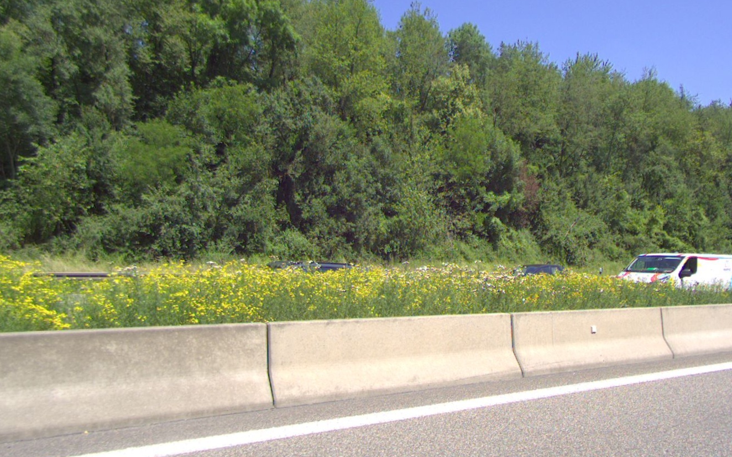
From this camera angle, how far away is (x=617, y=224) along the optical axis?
187ft

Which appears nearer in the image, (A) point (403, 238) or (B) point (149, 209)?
(B) point (149, 209)

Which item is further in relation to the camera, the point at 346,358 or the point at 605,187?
the point at 605,187

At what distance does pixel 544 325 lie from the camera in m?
7.75

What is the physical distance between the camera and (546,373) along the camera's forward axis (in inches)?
282

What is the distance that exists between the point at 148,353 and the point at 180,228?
2730cm

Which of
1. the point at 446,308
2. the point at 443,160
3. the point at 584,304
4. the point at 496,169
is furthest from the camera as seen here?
the point at 496,169

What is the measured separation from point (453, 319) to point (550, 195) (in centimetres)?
4638

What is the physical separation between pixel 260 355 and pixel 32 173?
1120 inches

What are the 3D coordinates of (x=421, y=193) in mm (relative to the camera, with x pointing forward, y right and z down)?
(39004, 3916, -2400)

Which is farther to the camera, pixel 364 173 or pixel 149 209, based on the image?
pixel 364 173

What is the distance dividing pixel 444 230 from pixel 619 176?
3640 cm

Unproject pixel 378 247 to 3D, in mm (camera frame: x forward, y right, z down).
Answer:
(38290, 863, 1326)

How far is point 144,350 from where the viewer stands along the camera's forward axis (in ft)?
16.5

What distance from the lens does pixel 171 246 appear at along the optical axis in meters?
30.3

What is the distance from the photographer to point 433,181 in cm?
4693

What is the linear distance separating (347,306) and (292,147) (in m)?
32.3

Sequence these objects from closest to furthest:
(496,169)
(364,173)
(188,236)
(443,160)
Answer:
1. (188,236)
2. (364,173)
3. (443,160)
4. (496,169)

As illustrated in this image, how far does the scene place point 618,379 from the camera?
7016 millimetres

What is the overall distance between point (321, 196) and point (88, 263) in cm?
1650

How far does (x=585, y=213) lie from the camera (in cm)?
4915

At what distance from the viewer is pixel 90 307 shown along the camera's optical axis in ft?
18.3

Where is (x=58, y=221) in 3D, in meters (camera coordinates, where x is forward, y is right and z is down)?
(29.99, -16.90, -0.34)
